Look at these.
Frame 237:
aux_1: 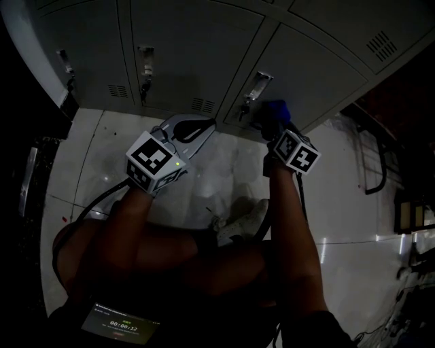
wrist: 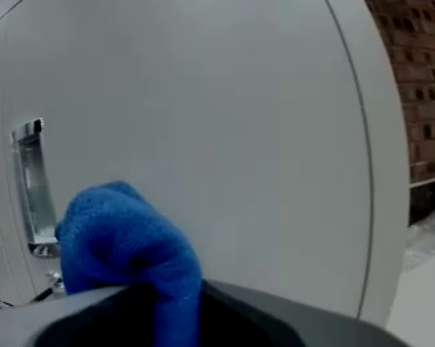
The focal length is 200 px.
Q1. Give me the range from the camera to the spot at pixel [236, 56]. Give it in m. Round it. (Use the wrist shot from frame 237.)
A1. About 0.10 m

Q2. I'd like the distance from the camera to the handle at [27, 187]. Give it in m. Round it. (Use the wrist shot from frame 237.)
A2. About 0.11 m

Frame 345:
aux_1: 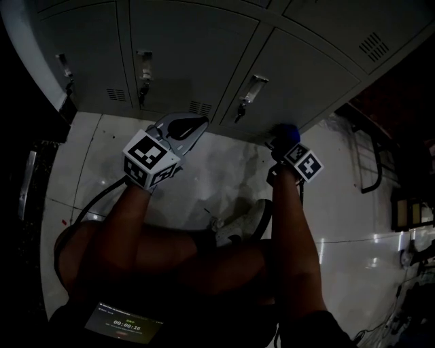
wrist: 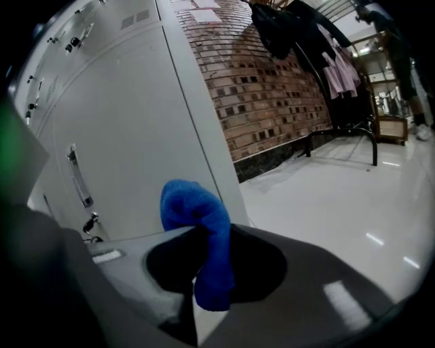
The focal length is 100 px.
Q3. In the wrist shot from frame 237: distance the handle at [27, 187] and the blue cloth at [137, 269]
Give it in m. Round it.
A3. About 0.12 m

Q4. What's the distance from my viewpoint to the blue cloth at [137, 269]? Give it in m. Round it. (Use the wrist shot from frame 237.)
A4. About 0.08 m

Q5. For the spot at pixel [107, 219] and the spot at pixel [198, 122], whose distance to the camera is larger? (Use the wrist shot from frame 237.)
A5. The spot at pixel [198, 122]

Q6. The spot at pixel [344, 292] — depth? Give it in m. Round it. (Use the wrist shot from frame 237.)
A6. About 0.11 m

